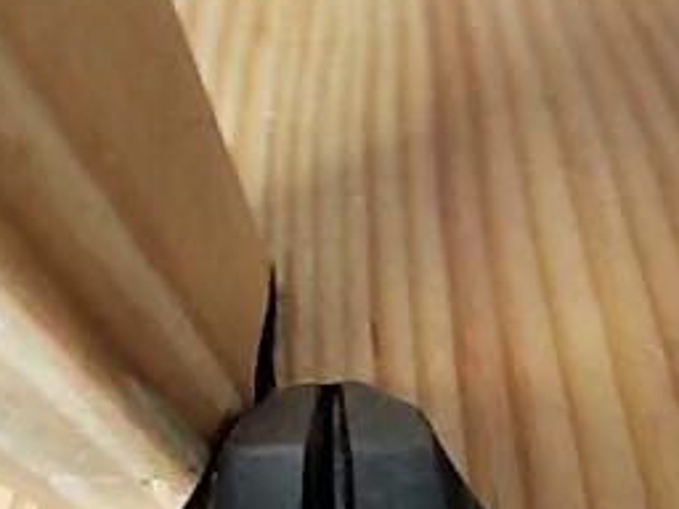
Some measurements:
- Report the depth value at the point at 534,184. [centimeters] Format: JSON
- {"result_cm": 12.2}
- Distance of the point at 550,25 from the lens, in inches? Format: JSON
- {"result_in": 5.8}
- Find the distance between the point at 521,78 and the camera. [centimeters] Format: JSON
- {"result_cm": 13.8}
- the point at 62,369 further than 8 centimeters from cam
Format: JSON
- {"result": false}
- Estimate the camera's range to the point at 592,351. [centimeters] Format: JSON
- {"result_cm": 10.4}
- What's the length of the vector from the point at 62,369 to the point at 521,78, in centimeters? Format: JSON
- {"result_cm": 10.0}
